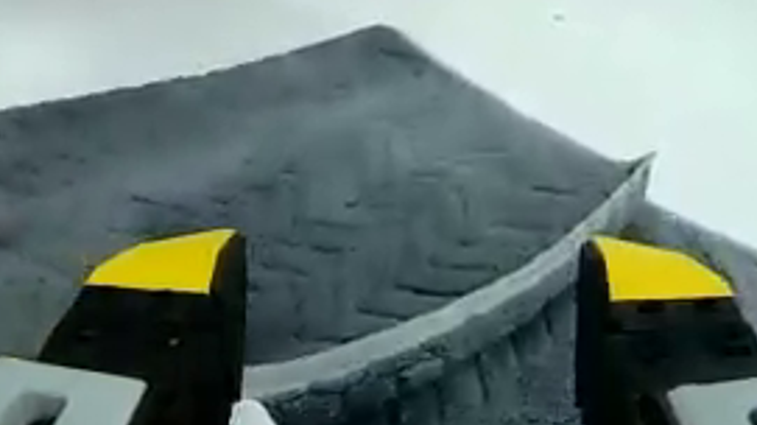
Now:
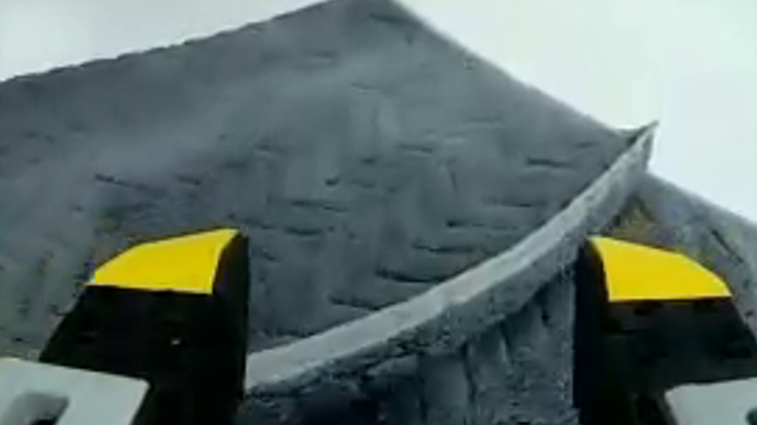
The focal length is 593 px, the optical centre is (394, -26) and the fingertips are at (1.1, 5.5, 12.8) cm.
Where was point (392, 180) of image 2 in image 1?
[408, 204]
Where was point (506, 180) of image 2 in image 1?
[513, 205]
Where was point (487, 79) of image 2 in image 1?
[492, 112]
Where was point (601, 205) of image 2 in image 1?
[602, 229]
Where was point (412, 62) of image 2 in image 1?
[421, 95]
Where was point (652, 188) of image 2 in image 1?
[649, 214]
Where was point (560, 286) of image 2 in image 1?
[563, 299]
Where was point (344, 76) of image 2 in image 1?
[359, 108]
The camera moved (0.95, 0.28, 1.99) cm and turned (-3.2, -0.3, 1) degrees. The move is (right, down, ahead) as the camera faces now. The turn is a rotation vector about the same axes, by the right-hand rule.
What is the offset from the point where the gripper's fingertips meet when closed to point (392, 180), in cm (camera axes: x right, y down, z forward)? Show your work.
Match in image 1: (408, 204)
Lens distortion: too large to triangulate
Estimated depth: about 22.9 cm
Right of the camera: about -0.1 cm
Down from the camera: about 8.3 cm
From the fingertips = (right, down, depth) - fingertips = (-0.1, 8.3, 22.9) - (1.1, 5.5, 12.8) = (-1.2, 2.8, 10.1) cm
Between the fingers? no
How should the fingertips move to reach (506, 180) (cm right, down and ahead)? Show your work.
Match in image 1: (513, 205)
Lens distortion: too large to triangulate
Estimated depth: about 23.7 cm
Right of the camera: about 4.7 cm
Down from the camera: about 8.7 cm
From the fingertips = (right, down, depth) - fingertips = (4.7, 8.7, 23.7) - (1.1, 5.5, 12.8) = (3.6, 3.2, 10.9) cm
Between the fingers? no
